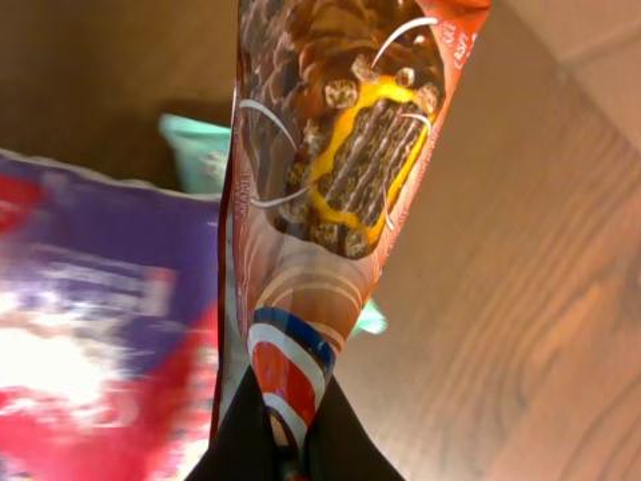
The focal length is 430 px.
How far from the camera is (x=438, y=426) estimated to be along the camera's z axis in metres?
0.261

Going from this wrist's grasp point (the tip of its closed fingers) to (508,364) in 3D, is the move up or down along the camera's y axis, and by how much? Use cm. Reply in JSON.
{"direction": "down", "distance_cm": 4.2}

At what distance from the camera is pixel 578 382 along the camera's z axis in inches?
11.74

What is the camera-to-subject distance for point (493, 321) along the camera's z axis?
276 millimetres

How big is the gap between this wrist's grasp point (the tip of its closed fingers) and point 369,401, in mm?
165

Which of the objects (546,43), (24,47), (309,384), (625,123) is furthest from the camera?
(625,123)

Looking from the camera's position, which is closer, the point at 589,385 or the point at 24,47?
the point at 24,47

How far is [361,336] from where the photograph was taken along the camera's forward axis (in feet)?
0.805

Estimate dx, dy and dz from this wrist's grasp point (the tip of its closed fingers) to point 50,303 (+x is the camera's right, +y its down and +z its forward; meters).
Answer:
(-0.089, -0.011, 0.054)

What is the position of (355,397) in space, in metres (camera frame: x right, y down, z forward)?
(0.019, 0.087, 0.243)

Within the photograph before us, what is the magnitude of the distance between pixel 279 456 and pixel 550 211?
279 millimetres

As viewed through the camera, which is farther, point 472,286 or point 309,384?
point 472,286

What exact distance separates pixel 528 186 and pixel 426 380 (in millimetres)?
138

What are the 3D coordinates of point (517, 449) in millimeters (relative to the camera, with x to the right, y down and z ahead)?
(121, 130, 280)

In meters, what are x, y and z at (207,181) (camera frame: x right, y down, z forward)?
(-0.054, -0.029, 0.204)

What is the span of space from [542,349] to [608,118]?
0.164m

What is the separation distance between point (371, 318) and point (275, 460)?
0.185 meters

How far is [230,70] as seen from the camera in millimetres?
222

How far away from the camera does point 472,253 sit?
27.1cm

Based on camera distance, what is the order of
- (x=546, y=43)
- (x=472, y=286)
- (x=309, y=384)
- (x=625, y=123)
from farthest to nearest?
(x=625, y=123) > (x=546, y=43) > (x=472, y=286) > (x=309, y=384)

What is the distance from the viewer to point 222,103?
0.722 ft

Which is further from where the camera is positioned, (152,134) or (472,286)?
(472,286)

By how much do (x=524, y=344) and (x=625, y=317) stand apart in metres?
0.086

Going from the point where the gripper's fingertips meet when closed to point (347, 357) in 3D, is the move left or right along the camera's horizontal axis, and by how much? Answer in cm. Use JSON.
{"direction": "right", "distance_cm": 2.4}

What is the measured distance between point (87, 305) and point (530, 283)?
0.256 meters

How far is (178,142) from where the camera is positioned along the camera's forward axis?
0.665 feet

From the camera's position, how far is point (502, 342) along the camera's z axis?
10.95 inches
